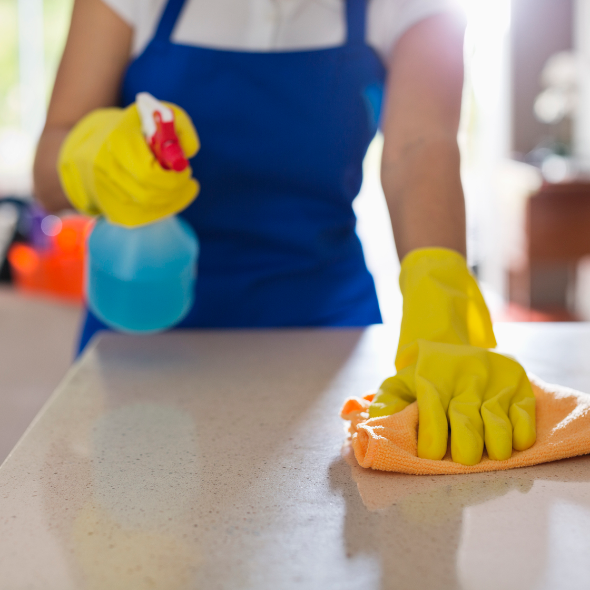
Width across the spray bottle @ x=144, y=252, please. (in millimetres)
115
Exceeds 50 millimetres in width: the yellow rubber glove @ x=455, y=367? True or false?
True
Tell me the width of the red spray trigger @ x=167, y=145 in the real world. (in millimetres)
26
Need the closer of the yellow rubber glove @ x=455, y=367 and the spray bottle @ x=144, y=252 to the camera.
yellow rubber glove
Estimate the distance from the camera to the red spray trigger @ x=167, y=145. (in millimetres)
975
